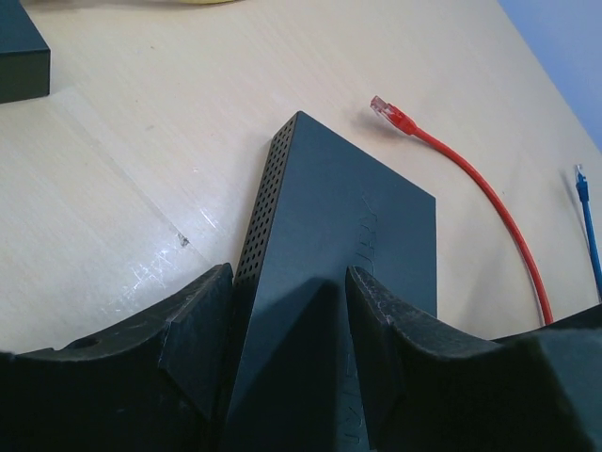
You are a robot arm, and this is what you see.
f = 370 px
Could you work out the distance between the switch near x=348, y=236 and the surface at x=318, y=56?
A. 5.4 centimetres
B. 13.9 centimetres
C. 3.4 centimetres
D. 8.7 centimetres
B. 13.9 centimetres
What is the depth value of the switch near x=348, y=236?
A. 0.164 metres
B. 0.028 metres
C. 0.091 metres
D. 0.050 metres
A. 0.164 metres
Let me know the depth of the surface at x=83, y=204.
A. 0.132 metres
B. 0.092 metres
A. 0.132 metres
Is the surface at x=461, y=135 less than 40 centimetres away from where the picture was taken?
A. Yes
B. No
A. Yes
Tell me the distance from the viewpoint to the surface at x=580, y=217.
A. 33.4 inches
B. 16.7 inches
B. 16.7 inches
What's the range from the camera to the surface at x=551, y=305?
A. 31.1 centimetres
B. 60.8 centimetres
A. 31.1 centimetres
